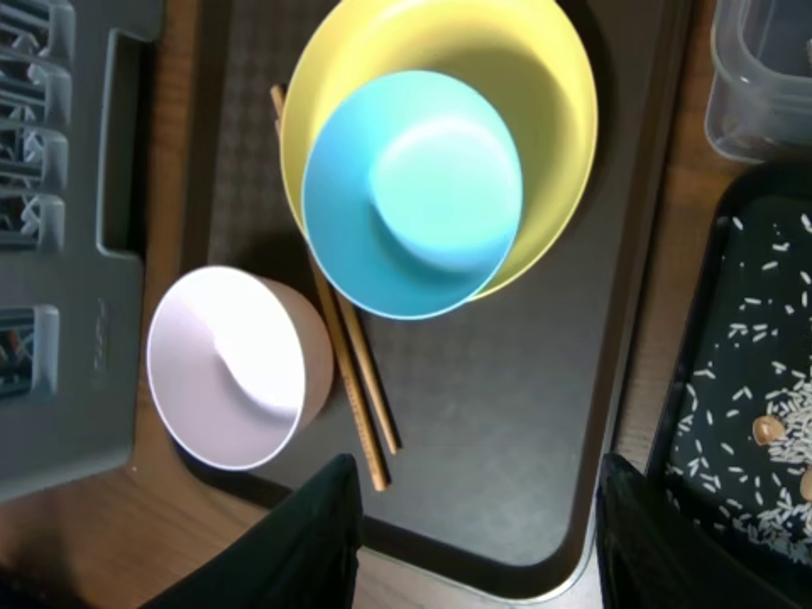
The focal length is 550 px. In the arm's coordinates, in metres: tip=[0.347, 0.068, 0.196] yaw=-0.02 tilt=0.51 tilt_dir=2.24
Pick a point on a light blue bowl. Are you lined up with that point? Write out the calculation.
Light blue bowl: at (415, 168)
Going straight down, the gripper lands at: (606, 355)
Gap right in the image: about -0.106 m
Gap up in the image: about 0.101 m
Image right, in the arm's axes = (cos(yaw), sin(yaw)) = (cos(-0.02), sin(-0.02)) = (1.000, -0.020)
Image up, in the arm's axes = (-sin(yaw), cos(yaw)) = (0.020, 1.000)
Move = gap right * image right + gap up * image up = -0.106 * (1.000, -0.020) + 0.101 * (0.020, 1.000) = (-0.104, 0.103) m
Target = tip + move = (0.347, 0.068) + (-0.104, 0.103) = (0.243, 0.171) m
Length of the move = sqrt((-0.104)^2 + 0.103^2) = 0.146 m
Lined up (within 0.02 m)? 0.146 >= 0.02, so no
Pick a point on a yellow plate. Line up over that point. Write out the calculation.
Yellow plate: at (501, 43)
Going straight down, the gripper lands at: (606, 355)
Gap right in the image: about -0.056 m
Gap up in the image: about 0.166 m
Image right, in the arm's axes = (cos(yaw), sin(yaw)) = (cos(-0.02), sin(-0.02)) = (1.000, -0.020)
Image up, in the arm's axes = (-sin(yaw), cos(yaw)) = (0.020, 1.000)
Move = gap right * image right + gap up * image up = -0.056 * (1.000, -0.020) + 0.166 * (0.020, 1.000) = (-0.053, 0.167) m
Target = tip + move = (0.347, 0.068) + (-0.053, 0.167) = (0.294, 0.235) m
Length of the move = sqrt((-0.053)^2 + 0.167^2) = 0.175 m
Lined up before the move (within 0.02 m)? 0.175 >= 0.02, so no
